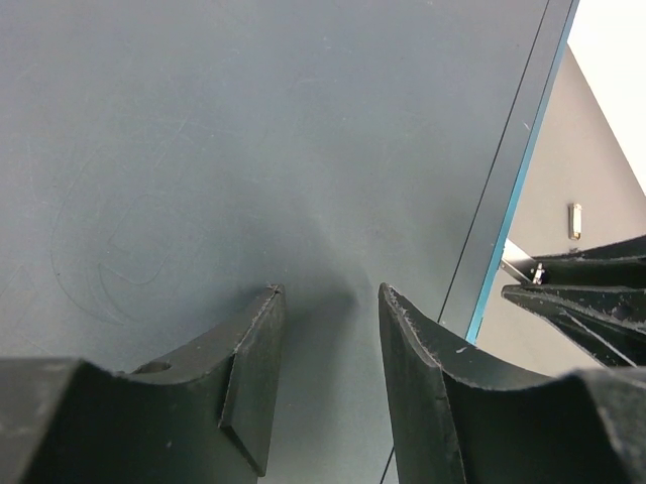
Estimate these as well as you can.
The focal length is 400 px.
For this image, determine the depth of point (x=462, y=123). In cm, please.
19.7 centimetres
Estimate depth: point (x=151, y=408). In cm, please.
4.7 centimetres
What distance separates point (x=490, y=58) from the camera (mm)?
211 millimetres
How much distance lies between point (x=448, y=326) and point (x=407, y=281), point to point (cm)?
2.7 centimetres
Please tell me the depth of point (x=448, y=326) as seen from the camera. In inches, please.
6.9 inches
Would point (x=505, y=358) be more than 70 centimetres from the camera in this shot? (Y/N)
N
